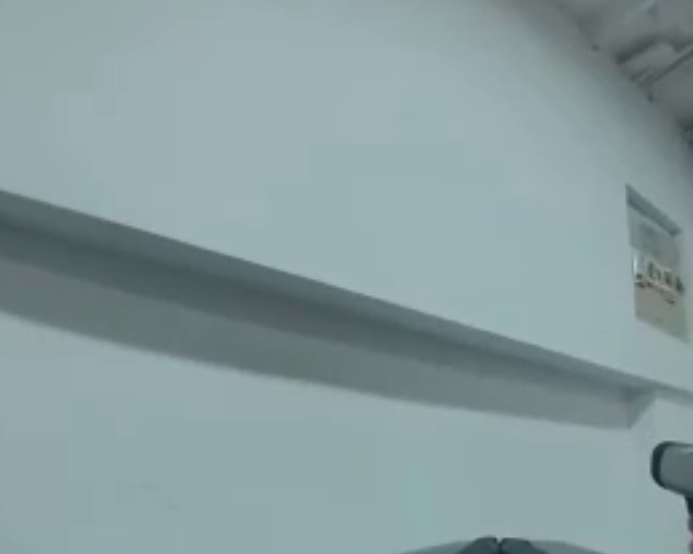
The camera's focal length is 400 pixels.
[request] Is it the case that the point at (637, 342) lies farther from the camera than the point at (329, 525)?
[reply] Yes
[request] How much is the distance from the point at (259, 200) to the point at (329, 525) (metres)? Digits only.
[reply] 0.624
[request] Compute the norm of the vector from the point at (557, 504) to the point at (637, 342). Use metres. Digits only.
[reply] 0.560
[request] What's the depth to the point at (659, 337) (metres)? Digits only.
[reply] 1.055
